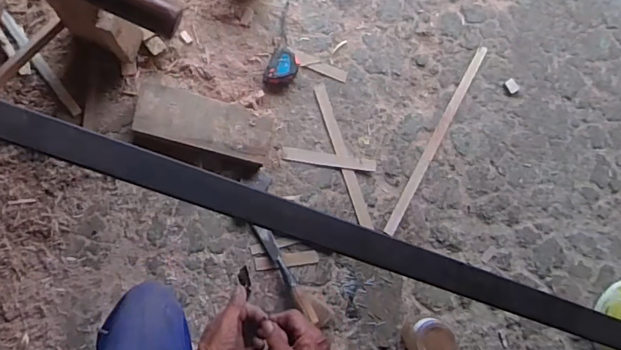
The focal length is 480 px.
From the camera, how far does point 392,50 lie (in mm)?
1256

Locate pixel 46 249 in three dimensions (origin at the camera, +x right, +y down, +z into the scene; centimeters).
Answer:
(-57.8, 16.4, 100.5)

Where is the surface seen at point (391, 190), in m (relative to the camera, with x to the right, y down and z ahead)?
(0.200, 0.038, 1.204)

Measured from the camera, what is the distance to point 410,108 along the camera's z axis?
124.7 cm

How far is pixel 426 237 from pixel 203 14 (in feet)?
2.535

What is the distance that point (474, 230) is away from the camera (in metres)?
1.246

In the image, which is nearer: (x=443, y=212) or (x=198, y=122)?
(x=198, y=122)

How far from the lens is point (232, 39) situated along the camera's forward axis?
1.166m

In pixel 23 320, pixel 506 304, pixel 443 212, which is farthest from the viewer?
pixel 443 212

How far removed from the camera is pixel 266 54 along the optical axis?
3.867 feet

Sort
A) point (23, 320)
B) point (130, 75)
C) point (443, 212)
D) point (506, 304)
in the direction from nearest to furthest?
point (506, 304)
point (23, 320)
point (130, 75)
point (443, 212)

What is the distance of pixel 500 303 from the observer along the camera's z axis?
0.430 meters

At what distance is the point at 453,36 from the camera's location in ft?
4.188

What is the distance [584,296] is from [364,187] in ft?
2.170

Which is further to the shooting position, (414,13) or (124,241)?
(414,13)

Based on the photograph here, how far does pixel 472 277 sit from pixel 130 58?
849 mm

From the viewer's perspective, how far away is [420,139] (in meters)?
1.239

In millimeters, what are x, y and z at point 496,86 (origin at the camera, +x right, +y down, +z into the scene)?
(485, -232, 1296)

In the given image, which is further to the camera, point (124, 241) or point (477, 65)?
point (477, 65)

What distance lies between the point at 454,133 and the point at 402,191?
0.676 ft

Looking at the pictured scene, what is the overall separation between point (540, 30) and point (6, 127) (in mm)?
1347

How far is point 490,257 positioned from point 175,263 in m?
0.783

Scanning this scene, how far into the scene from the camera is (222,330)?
60.0 cm
